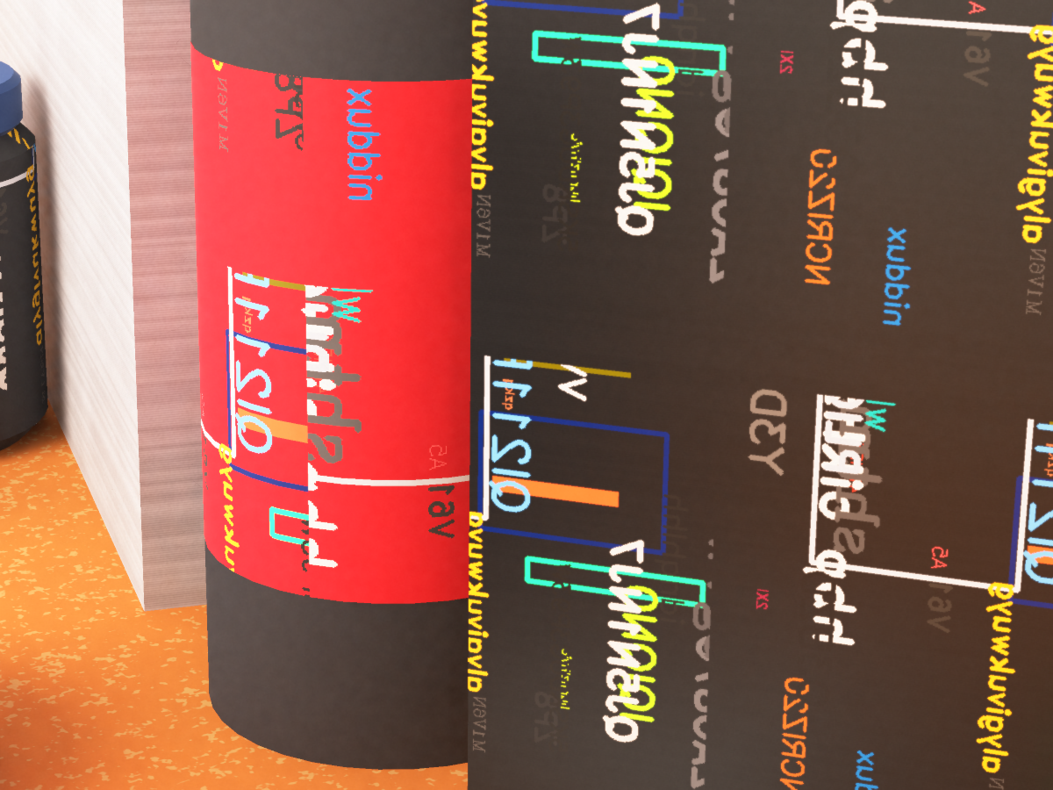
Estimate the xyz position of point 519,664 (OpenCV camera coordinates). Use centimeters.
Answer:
(-0.1, 4.7, 46.0)

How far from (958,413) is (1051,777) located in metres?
0.06

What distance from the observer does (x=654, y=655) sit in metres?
0.45

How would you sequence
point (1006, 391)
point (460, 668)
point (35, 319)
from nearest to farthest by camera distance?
point (1006, 391) < point (460, 668) < point (35, 319)

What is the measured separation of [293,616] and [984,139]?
0.23 metres

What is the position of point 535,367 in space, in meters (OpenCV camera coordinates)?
(0.002, -0.005, 0.442)

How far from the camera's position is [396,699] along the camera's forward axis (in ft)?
1.92

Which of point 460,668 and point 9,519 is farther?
point 9,519

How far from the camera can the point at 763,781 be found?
1.481 feet

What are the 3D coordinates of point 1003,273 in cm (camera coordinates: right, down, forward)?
(7.4, -1.9, 41.1)

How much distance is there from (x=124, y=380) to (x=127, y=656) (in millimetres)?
72

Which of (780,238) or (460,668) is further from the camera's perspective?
(460,668)

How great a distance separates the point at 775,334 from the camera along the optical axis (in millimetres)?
426

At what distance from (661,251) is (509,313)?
0.03 meters

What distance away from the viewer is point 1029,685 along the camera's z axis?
16.96 inches

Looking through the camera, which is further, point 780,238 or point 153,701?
point 153,701

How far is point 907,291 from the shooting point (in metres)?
0.42

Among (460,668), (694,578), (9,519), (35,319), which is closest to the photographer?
(694,578)

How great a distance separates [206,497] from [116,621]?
0.256ft

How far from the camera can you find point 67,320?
0.77 m

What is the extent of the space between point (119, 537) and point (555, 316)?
29.1 cm

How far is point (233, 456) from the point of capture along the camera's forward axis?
0.58 metres

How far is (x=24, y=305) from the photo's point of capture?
770 millimetres
